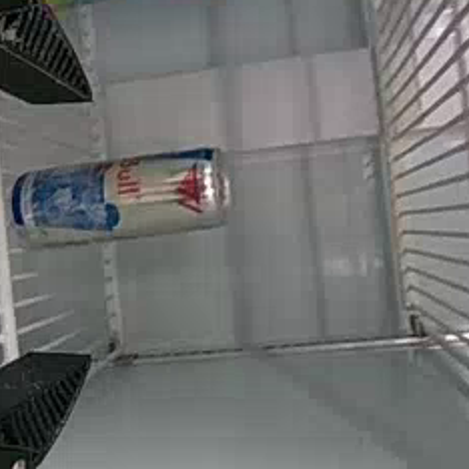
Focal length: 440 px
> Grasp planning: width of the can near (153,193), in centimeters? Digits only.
4.7
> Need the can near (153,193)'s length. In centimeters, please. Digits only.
13.5
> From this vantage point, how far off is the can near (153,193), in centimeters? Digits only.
26.0
